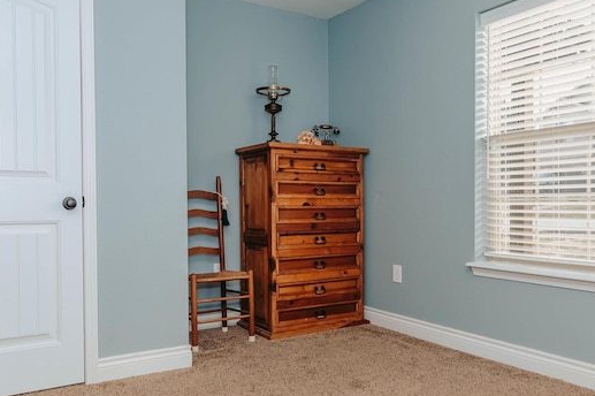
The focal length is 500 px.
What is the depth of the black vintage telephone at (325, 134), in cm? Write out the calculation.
Opposite edges: (311, 131), (340, 131)
Physical span parallel to the image plane ≈ 22.6 cm
Span in the image = 340 − 311 = 29 px
Distance from the camera = focal length × physical span / span in the image = 500 × 22.6 / 29 = 389.7 cm
